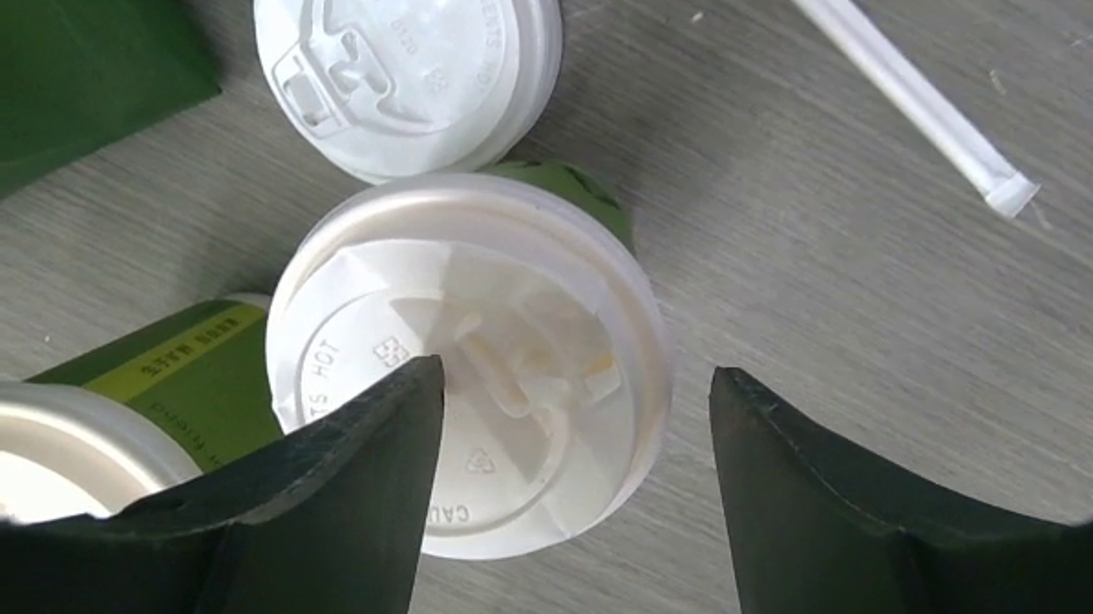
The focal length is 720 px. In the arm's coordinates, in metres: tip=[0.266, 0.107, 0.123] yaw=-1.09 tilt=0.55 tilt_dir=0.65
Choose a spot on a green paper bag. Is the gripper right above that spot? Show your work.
Green paper bag: pixel (103, 57)
Where the gripper would land: (574, 379)
Error right in the picture ≈ -0.134 m
Error up in the picture ≈ 0.062 m
Picture right, in the arm's axes = (cos(yaw), sin(yaw)) = (cos(-1.09), sin(-1.09)) = (0.462, -0.887)
Picture up, in the arm's axes = (-sin(yaw), cos(yaw)) = (0.887, 0.462)
Move = error right × picture right + error up × picture up = -0.134 × (0.462, -0.887) + 0.062 × (0.887, 0.462) = (-0.007, 0.148) m
Goal = tip + move = (0.266, 0.107) + (-0.007, 0.148) = (0.259, 0.255) m
Distance to move = √((-0.007)² + 0.148²) = 0.148 m
Lined up (within 0.02 m)? 0.148 ≥ 0.02, so no
